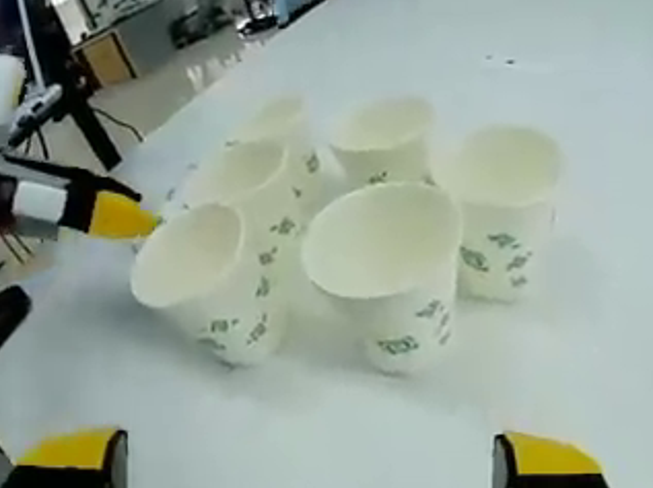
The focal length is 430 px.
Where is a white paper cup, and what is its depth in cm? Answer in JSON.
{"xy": [380, 246], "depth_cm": 19.9}
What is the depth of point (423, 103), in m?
0.27
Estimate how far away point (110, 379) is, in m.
0.28
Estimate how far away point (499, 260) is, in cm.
20.5
